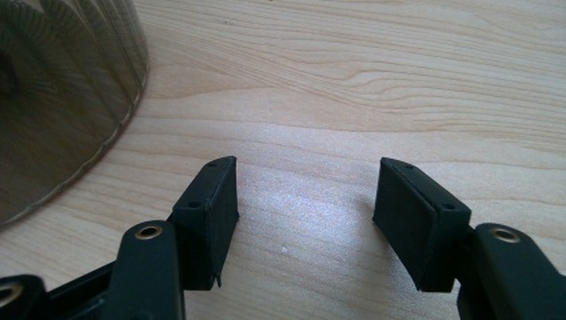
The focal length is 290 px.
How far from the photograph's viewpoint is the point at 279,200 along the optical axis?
11.0cm

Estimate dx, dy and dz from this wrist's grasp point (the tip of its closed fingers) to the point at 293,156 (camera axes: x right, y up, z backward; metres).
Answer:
(-0.004, 0.008, -0.008)

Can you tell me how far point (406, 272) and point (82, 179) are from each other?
0.414 ft

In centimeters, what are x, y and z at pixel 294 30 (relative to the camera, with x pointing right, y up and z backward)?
(0.7, 7.4, -16.5)

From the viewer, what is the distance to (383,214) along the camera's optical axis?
0.088m

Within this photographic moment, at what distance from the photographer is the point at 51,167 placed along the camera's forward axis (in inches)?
4.01

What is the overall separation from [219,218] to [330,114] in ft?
0.257

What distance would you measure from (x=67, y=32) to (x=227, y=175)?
68 millimetres

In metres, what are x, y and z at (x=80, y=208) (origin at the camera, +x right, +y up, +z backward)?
(-0.076, -0.018, -0.108)

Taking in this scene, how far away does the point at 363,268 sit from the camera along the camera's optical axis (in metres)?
0.097

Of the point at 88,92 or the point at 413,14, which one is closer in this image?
the point at 88,92

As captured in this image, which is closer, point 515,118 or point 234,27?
point 515,118

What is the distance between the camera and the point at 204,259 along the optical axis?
0.068 meters

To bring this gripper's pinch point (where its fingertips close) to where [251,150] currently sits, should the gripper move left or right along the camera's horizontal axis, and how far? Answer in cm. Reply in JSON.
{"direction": "left", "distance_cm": 2.2}

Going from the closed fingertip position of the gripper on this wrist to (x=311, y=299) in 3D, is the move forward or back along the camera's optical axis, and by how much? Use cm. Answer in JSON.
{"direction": "back", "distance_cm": 2.0}

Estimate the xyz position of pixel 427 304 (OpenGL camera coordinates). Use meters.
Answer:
(0.046, -0.046, -0.092)

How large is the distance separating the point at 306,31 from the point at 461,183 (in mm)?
112

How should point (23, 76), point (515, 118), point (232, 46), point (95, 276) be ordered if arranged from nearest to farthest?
point (95, 276), point (23, 76), point (515, 118), point (232, 46)

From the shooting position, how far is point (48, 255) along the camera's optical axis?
99mm

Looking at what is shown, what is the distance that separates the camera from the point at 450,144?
0.407ft

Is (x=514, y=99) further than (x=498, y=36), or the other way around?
(x=498, y=36)

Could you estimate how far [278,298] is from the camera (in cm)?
9.3

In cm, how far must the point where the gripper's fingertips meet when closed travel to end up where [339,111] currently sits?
4.0

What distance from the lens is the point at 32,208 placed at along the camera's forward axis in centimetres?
10.6

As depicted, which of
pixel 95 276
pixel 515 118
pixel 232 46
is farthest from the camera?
pixel 232 46

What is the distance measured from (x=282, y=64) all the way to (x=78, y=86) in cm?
9.0

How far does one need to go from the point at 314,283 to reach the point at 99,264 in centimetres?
7.3
